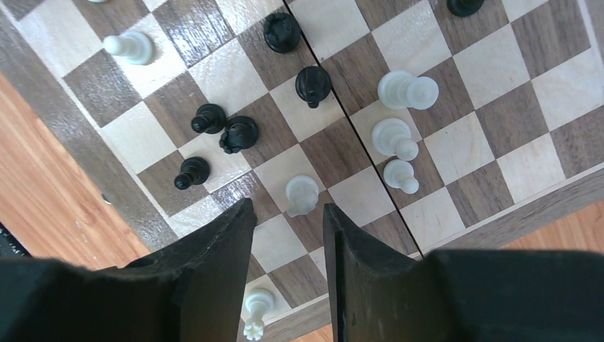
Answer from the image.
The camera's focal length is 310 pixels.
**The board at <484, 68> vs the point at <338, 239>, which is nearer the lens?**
It's the point at <338, 239>.

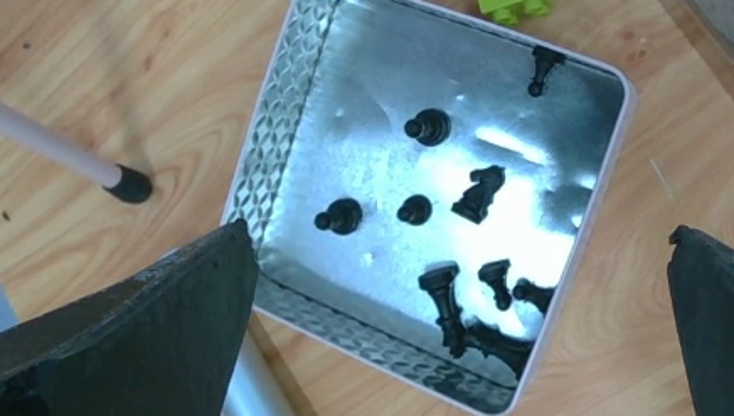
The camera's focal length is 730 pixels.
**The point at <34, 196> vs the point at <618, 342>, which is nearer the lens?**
It's the point at <618, 342>.

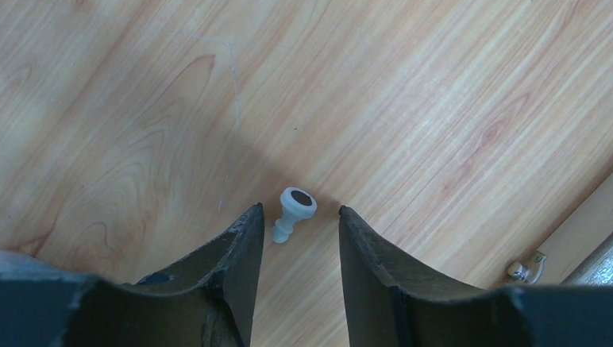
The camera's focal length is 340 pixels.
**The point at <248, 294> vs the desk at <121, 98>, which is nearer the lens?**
It's the point at <248, 294>.

